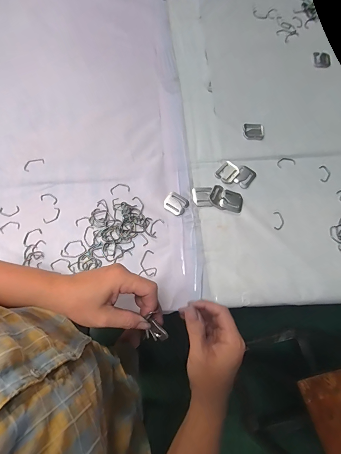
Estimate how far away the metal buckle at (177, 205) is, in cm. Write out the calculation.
Endpoints: (165, 197), (185, 210)
Real size ~ 4.1 cm
Size in pixels = sqrt((185 - 165)**2 + (210 - 197)**2) = 24 px
Focal length ~ 270 px
Depth = focal length * real size / size in pixels = 270 * 4.1 / 24 = 46.1 cm
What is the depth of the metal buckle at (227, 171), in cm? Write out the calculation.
Endpoints: (234, 164), (221, 181)
Real size ~ 3.9 cm
Size in pixels = sqrt((234 - 221)**2 + (181 - 164)**2) = 21 px
Depth = focal length * real size / size in pixels = 270 * 3.9 / 21 = 50.1 cm
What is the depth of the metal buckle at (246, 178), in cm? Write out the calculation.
Endpoints: (252, 170), (240, 187)
Real size ~ 3.9 cm
Size in pixels = sqrt((252 - 240)**2 + (187 - 170)**2) = 21 px
Depth = focal length * real size / size in pixels = 270 * 3.9 / 21 = 50.1 cm
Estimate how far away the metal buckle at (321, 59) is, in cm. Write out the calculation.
Endpoints: (313, 60), (330, 60)
Real size ~ 3.7 cm
Size in pixels = 330 - 313 = 17 px
Depth = focal length * real size / size in pixels = 270 * 3.7 / 17 = 58.8 cm
